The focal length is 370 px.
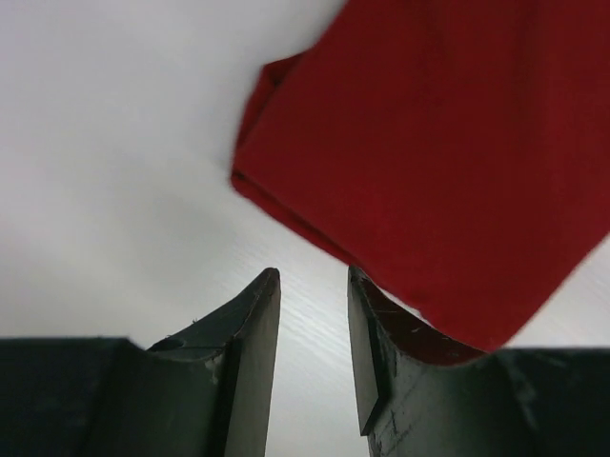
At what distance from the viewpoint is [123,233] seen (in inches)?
10.49

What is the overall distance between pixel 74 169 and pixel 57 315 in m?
0.118

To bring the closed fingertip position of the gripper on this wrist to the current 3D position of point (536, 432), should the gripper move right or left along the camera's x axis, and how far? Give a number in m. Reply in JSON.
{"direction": "right", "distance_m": 0.017}

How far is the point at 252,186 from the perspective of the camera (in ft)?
0.830

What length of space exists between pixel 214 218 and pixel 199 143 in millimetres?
52

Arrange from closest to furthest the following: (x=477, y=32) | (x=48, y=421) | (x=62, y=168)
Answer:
(x=48, y=421) → (x=477, y=32) → (x=62, y=168)

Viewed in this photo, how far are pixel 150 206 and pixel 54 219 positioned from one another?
7.1 cm

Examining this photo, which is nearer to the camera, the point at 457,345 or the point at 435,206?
the point at 457,345

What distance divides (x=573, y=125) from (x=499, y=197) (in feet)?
0.207

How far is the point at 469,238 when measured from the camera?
0.261 meters

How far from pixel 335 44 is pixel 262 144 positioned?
0.075m

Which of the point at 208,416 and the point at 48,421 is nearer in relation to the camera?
the point at 48,421

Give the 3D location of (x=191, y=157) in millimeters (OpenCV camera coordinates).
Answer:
(-80, -48, 251)

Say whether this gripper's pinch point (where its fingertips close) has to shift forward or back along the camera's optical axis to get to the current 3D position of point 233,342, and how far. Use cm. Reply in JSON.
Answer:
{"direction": "back", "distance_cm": 7.3}

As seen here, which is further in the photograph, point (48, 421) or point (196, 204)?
point (196, 204)

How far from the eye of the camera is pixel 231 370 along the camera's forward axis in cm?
6.1

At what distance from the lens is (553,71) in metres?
0.230

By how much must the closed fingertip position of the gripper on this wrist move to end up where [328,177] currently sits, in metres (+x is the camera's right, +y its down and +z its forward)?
(0.011, -0.053, 0.097)

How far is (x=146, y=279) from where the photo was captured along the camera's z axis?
0.907ft

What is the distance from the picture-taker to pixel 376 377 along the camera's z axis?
0.225 feet

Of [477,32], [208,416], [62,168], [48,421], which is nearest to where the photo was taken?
[48,421]

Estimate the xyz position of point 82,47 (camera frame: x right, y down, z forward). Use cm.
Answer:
(-14.3, -11.5, 23.2)

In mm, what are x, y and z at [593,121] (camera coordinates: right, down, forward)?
(183, -70, 238)

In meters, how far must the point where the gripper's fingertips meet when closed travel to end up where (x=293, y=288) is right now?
0.132

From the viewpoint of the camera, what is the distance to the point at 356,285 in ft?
0.398

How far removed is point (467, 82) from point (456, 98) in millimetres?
12

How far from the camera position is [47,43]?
0.231 metres
